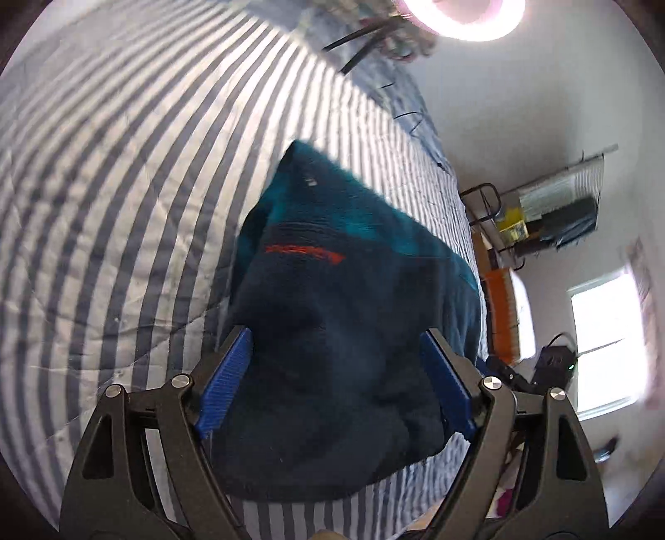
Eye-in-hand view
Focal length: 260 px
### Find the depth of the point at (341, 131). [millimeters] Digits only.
361

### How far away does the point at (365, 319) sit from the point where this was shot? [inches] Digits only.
6.7

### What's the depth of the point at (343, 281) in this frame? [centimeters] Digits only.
16.0

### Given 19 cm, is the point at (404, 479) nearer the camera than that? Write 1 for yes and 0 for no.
0

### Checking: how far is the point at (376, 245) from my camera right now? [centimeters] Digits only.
18.0

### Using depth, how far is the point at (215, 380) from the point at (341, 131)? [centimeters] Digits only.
38.2

